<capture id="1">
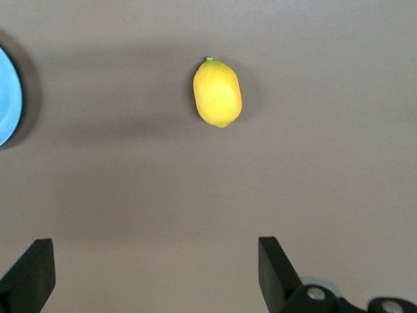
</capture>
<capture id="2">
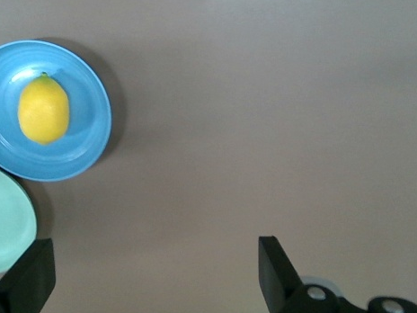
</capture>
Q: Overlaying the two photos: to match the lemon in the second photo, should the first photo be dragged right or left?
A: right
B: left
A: B
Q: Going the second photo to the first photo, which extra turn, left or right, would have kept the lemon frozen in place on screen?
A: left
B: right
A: B
